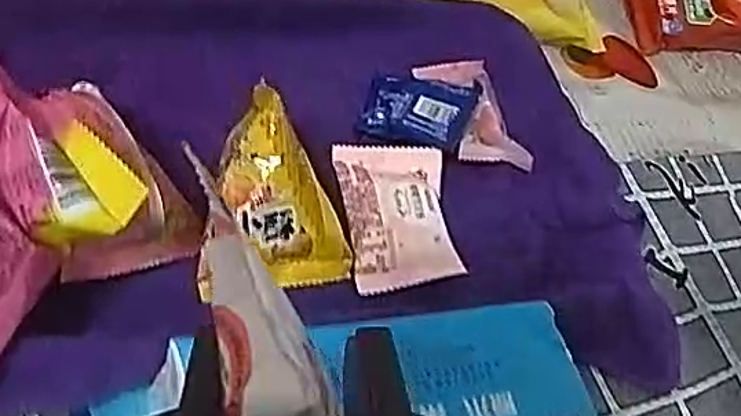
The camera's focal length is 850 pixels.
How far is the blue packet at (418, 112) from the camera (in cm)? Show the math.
True size ≈ 5.4 cm
Edge pixels: (365, 103), (468, 121)
Apparent size = √((468 − 365)² + (121 − 103)²) = 105 px
Distance = focal length × true size / apparent size = 850 × 5.4 / 105 = 43.7 cm
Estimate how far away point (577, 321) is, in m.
0.361
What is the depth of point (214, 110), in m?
0.427
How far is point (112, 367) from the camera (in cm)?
29.2
